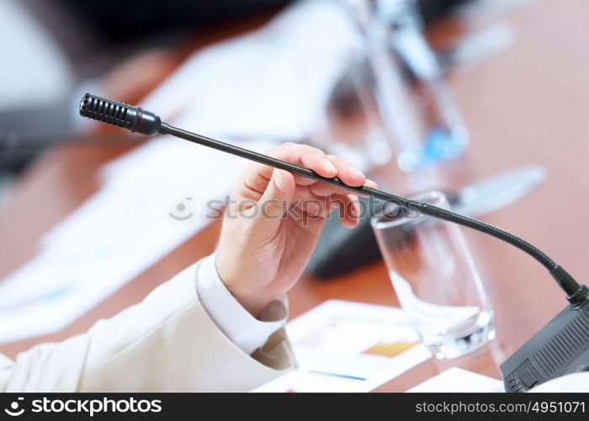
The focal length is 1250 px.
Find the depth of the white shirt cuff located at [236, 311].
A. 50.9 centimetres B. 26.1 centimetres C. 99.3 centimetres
C. 99.3 centimetres
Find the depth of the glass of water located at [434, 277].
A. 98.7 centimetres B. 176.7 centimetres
A. 98.7 centimetres
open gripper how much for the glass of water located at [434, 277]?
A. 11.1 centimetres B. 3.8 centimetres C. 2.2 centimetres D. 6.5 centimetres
D. 6.5 centimetres
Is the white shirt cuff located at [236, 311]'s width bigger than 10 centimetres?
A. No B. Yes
A. No
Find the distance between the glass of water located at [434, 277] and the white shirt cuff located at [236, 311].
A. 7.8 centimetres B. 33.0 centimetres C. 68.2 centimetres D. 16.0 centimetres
D. 16.0 centimetres
